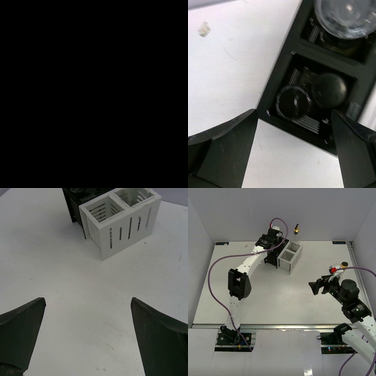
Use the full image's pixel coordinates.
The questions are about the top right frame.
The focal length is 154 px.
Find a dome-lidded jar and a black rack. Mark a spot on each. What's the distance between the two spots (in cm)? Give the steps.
Dome-lidded jar: at (329, 90), depth ≈ 16.5 cm
Black rack: at (279, 78), depth ≈ 17.5 cm
Offset in the image plane ≈ 5.6 cm
Depth offset = 17.5 − 16.5 = 1.0 cm
Distance = √(offset in the image plane² + depth offset²) = √(5.6² + 1.0²) = 5.7 cm
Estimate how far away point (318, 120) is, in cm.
17.9
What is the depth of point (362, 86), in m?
0.159
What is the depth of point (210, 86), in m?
0.338
